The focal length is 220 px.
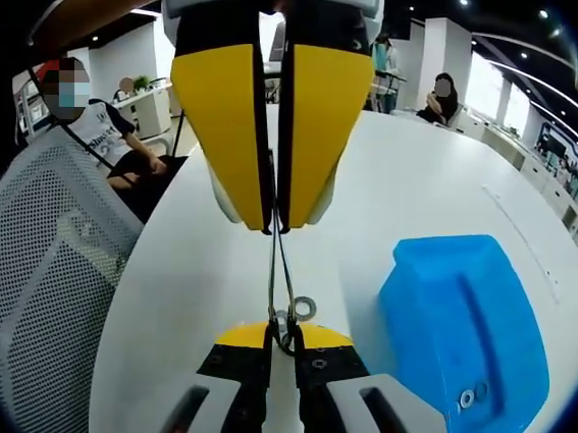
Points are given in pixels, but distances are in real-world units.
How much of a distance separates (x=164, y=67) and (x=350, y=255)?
517.8 cm

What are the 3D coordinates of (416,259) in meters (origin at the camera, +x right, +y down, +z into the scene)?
(0.089, 0.029, 0.129)

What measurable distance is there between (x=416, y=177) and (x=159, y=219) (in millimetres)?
366

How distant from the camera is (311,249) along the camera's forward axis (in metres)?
0.187

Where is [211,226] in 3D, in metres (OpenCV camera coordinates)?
(-0.077, 0.010, 0.205)

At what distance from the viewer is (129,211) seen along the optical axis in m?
0.193

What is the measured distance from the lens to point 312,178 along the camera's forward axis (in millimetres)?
50

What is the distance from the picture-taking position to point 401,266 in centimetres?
11.4

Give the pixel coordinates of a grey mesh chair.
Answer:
(19, 275)

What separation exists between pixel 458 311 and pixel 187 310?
223 millimetres

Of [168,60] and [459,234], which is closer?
[459,234]

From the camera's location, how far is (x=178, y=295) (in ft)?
0.475

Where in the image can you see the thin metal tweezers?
(277, 268)

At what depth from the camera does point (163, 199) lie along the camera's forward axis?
0.239 m

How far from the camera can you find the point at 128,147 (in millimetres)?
668

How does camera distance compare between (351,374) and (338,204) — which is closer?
(351,374)

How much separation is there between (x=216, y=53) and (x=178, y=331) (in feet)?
0.520

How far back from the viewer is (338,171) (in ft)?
0.964

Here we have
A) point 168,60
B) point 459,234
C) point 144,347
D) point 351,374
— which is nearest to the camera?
point 351,374
